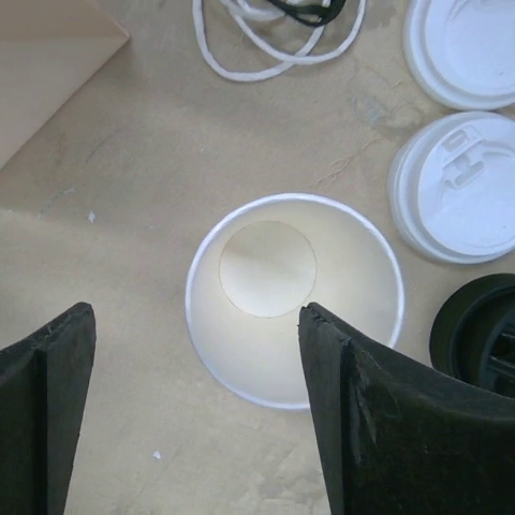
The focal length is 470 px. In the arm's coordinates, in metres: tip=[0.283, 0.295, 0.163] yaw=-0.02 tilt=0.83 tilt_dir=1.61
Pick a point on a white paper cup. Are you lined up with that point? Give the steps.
White paper cup: pixel (292, 252)
Where the gripper would land if lowered vertically: (214, 275)
Offset right in the picture ≈ 0.049 m
Offset up in the picture ≈ 0.014 m
Picture right, in the arm's axes = (cos(yaw), sin(yaw)) = (cos(-0.02), sin(-0.02)) = (1.000, -0.020)
Picture up, in the arm's axes = (-sin(yaw), cos(yaw)) = (0.020, 1.000)
Move = offset right · picture right + offset up · picture up = 0.049 · (1.000, -0.020) + 0.014 · (0.020, 1.000) = (0.049, 0.013) m
Target = tip + move = (0.283, 0.295) + (0.049, 0.013) = (0.332, 0.308) m
Length of the move = √(0.049² + 0.013²) = 0.051 m
Lined up (within 0.02 m)? 0.051 ≥ 0.02, so no
